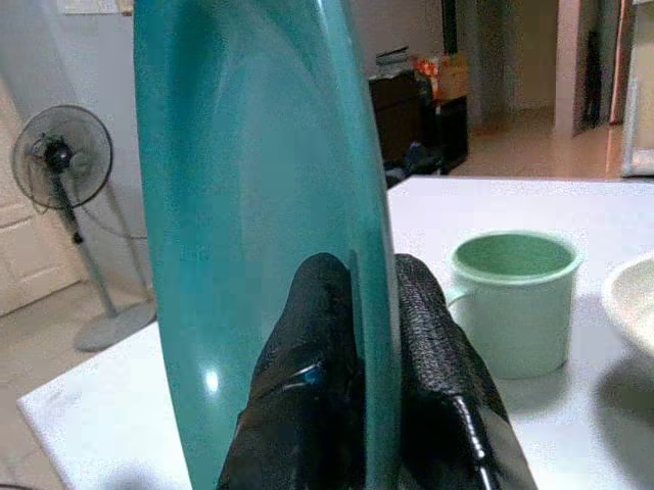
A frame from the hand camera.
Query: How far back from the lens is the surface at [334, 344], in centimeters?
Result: Approximately 6.3 cm
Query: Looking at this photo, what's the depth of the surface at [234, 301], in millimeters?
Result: Approximately 188 mm
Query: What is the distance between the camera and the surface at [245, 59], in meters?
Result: Approximately 0.132 m
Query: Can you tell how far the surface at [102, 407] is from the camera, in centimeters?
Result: Approximately 35.9 cm
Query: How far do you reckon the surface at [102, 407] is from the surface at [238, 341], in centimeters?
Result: Approximately 25.4 cm
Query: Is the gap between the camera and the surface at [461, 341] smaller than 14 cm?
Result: Yes
